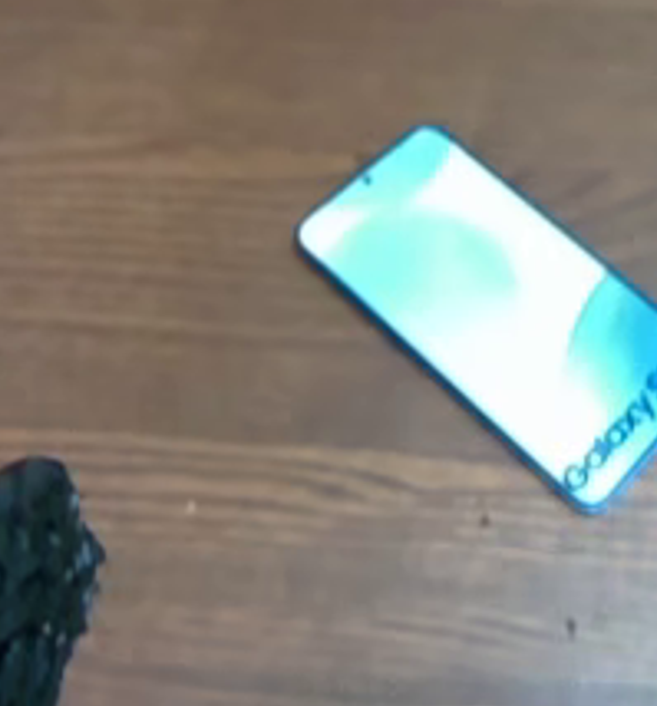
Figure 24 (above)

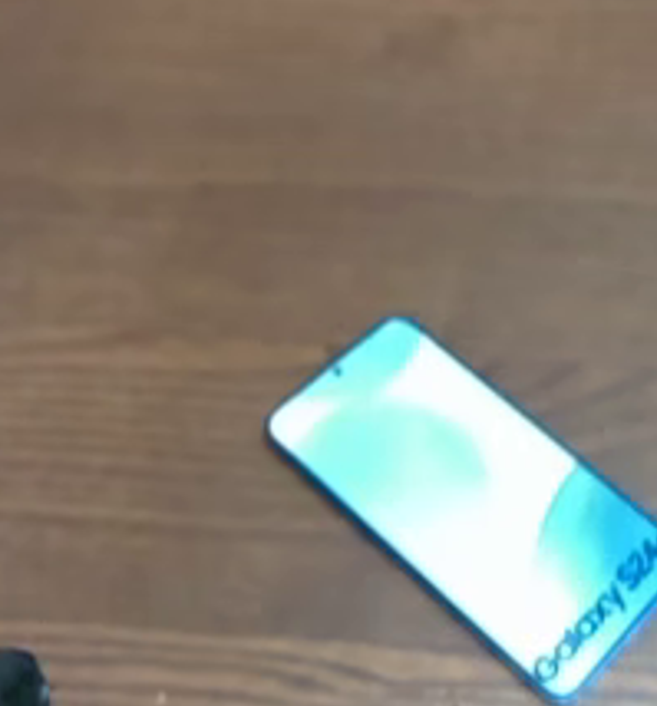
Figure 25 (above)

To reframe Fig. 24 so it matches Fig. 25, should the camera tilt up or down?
Up.
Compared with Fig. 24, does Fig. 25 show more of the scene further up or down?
Up.
